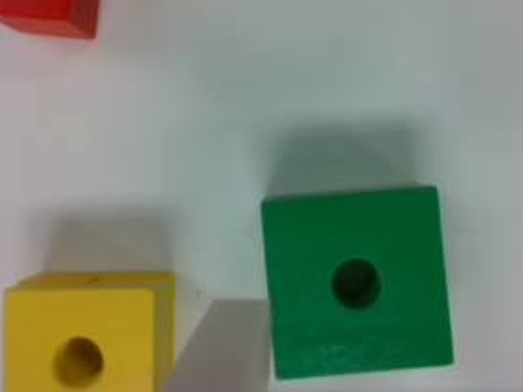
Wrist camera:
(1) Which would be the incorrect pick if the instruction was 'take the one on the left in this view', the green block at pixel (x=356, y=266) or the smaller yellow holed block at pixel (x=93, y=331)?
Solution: The green block.
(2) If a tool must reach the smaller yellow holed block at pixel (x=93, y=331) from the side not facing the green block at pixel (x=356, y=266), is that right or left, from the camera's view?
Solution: Left.
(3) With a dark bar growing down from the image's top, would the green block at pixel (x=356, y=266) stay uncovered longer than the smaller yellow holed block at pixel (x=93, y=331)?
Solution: No.
